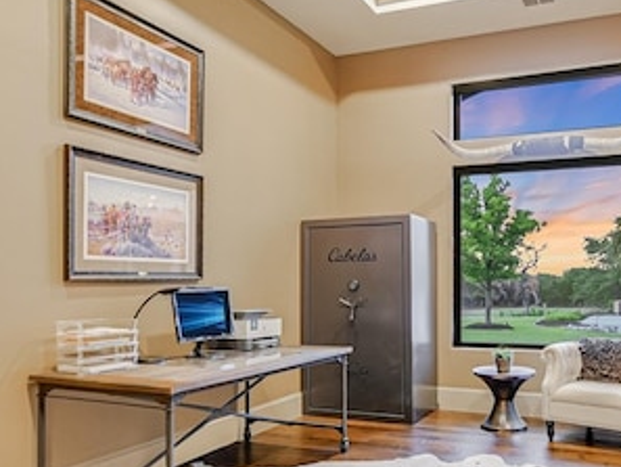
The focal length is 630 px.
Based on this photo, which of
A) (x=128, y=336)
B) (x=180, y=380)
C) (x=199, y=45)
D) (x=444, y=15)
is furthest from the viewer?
(x=444, y=15)

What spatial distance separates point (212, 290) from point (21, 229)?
42.3 inches

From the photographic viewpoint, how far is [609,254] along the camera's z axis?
16.7 ft

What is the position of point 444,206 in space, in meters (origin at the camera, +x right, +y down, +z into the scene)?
(1.24, -0.25, 5.68)

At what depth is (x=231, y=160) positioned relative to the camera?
4.69 metres

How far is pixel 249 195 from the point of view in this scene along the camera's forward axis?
487 centimetres

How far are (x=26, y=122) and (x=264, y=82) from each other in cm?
222

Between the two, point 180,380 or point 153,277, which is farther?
point 153,277

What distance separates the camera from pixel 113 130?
12.2 feet

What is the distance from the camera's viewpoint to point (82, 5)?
3545mm

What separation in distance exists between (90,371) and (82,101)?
4.66ft

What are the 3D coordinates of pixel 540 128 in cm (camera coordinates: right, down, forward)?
(203, -92, 539)

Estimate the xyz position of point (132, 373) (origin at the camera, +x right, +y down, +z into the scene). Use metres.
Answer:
(-0.82, 0.67, 3.07)

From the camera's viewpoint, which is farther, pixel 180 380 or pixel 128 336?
pixel 128 336

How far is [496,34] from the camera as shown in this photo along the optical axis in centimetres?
557

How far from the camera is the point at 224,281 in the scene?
14.9ft

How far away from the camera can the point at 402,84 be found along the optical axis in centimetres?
596

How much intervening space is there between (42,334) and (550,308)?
4000mm

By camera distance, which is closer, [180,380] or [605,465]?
[180,380]

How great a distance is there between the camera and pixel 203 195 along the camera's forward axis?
437 centimetres

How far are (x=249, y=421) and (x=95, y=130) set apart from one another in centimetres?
226

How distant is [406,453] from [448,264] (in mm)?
2030

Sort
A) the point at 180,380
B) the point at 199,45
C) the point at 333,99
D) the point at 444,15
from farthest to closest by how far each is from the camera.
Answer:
the point at 333,99, the point at 444,15, the point at 199,45, the point at 180,380
